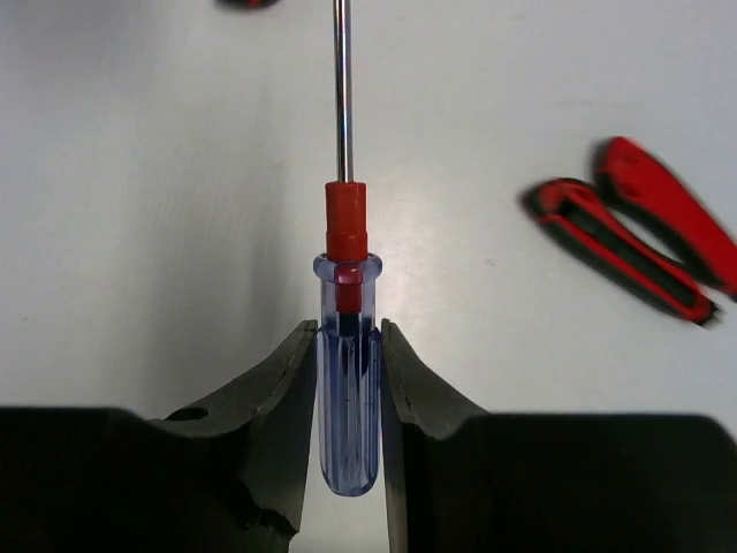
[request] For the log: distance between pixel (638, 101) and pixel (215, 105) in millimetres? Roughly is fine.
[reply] Around 292 millimetres.
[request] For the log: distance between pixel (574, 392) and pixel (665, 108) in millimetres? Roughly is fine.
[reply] Around 215 millimetres.
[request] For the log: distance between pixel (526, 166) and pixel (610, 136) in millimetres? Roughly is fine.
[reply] Around 68 millimetres.
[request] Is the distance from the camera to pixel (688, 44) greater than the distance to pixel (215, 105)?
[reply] Yes.
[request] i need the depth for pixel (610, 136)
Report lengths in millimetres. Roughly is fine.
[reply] Roughly 317 millimetres from the viewpoint.
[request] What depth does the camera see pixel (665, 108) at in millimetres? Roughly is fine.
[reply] The camera is 323 millimetres from pixel (665, 108).
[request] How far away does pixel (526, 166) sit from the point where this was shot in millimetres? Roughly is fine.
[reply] I'd say 309 millimetres.
